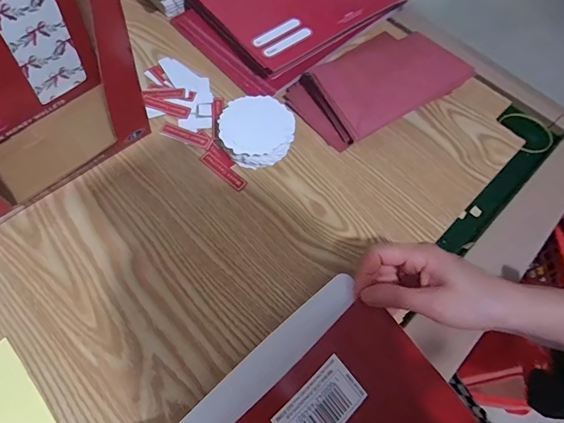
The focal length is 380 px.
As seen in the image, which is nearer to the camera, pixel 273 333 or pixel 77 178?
pixel 273 333

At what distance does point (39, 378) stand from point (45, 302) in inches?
2.48

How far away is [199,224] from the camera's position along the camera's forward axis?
0.371 metres

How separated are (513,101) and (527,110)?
0.018 metres

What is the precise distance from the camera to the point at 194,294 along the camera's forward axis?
1.112 ft

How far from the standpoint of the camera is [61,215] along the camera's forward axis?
1.152 ft

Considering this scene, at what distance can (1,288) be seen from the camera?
312 mm

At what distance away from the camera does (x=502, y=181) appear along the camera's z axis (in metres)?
0.445

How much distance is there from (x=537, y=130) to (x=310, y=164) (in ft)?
0.938

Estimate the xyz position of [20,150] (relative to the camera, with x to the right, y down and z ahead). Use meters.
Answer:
(-0.269, -0.063, 0.363)

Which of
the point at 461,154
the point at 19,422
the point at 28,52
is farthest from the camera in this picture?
the point at 461,154

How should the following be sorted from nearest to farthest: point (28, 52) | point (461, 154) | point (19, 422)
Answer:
point (19, 422) → point (28, 52) → point (461, 154)

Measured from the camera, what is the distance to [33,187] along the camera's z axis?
0.354m

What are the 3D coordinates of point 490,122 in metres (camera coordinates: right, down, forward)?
(0.233, -0.100, 0.472)

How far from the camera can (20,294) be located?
0.313 m

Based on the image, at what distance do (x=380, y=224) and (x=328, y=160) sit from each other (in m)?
0.087

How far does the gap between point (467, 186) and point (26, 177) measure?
45.5 cm

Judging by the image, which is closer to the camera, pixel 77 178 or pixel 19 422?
pixel 19 422

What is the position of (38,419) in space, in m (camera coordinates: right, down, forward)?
(-0.190, 0.163, 0.274)

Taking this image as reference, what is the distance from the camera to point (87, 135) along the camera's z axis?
37.9 centimetres

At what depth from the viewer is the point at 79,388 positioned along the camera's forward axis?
29.0 centimetres

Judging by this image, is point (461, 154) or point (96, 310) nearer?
point (96, 310)

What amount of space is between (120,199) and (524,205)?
0.552 metres
